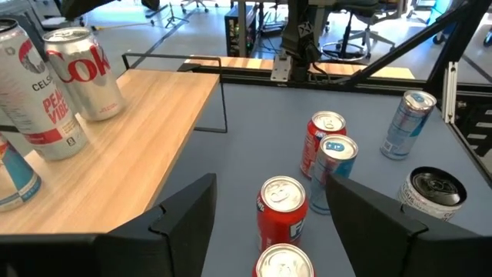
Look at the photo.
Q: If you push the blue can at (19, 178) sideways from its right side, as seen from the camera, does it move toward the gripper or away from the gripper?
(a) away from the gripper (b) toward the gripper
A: (a)
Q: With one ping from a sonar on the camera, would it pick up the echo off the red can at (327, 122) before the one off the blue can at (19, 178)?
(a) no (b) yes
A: (a)
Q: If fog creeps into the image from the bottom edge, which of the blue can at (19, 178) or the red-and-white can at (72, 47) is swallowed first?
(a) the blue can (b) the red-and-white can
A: (a)
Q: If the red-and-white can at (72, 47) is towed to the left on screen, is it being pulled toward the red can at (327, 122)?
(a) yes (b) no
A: (b)
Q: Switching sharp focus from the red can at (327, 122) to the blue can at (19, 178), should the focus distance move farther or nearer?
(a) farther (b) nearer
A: (b)
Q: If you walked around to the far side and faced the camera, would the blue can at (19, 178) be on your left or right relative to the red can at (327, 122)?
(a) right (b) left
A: (a)
